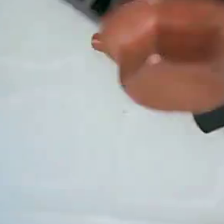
Query: What depth would a depth sensor at the camera report for point (71, 60) (cm)?
Result: around 37.2 cm
Query: Tell me how far into the scene point (153, 121) sits, measured from the camera. (Unit: cm)
Result: around 35.1 cm
Query: Give me the depth of point (175, 154). (Unit: cm)
Result: around 34.1 cm
Query: What's the distance to point (8, 19) from the camera position (cm)?
Result: around 37.4 cm
Query: For this image, determine the depth of point (16, 24). (Unit: cm)
Result: around 37.4 cm
Query: Report the depth value at point (102, 134). (Unit: cm)
Result: around 35.8 cm
Query: Report the depth value at point (45, 158). (Unit: cm)
Result: around 34.3 cm
